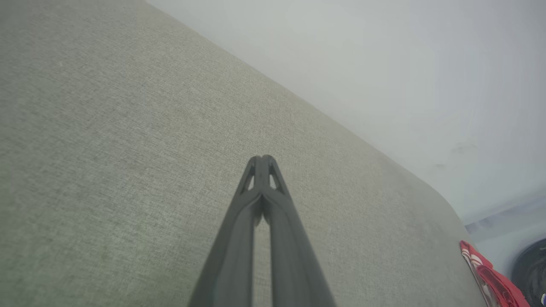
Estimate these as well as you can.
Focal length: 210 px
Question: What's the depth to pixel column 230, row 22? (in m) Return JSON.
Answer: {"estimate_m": 0.531}

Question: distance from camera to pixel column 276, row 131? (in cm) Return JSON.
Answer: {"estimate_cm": 29.6}

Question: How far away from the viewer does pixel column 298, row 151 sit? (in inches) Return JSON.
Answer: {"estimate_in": 11.6}

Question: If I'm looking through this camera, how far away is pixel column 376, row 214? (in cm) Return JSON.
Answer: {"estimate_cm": 30.6}

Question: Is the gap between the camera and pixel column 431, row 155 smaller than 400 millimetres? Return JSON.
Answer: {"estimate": false}

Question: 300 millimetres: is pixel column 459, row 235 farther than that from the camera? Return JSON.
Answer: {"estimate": true}

